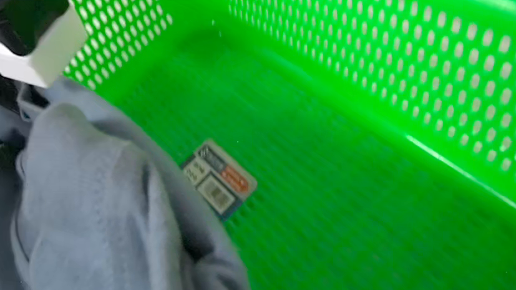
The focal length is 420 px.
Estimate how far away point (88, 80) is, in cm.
33.3
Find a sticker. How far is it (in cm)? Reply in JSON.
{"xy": [221, 179], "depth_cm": 27.9}
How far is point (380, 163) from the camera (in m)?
0.26
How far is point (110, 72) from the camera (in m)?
0.34
